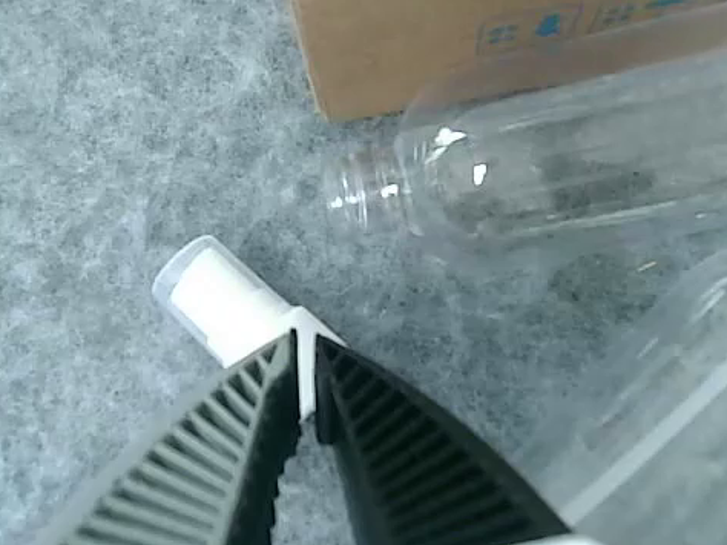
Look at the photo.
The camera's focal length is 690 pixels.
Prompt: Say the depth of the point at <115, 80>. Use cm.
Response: Around 17.5 centimeters.

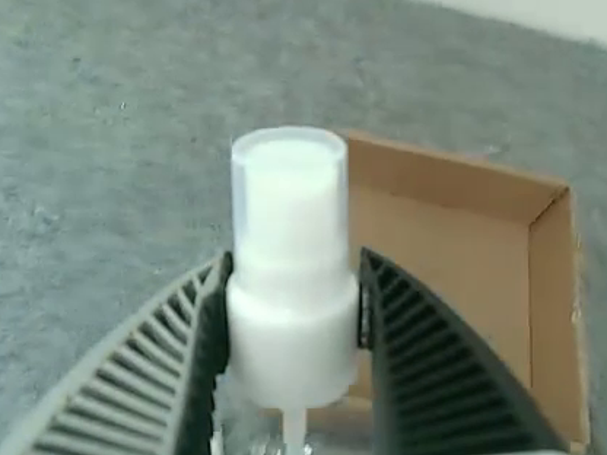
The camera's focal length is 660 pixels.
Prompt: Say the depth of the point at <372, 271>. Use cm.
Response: Around 12.9 centimeters.

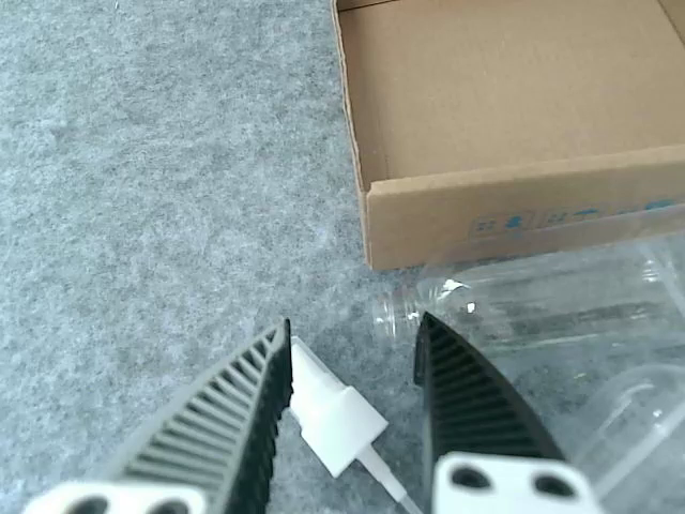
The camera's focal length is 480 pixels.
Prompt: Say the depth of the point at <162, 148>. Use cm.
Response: Around 21.9 centimeters.

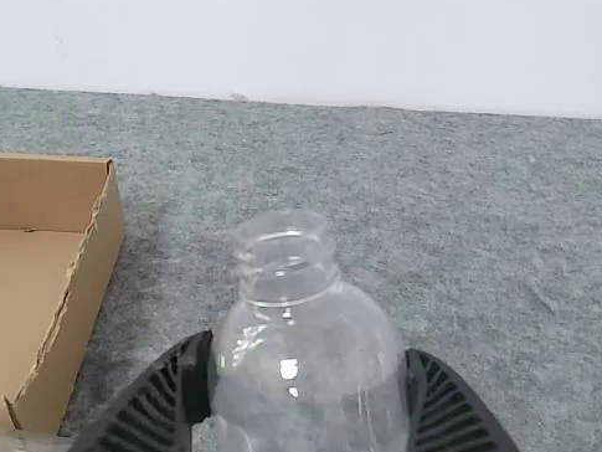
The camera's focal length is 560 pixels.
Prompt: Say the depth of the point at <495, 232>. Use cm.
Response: Around 35.9 centimeters.

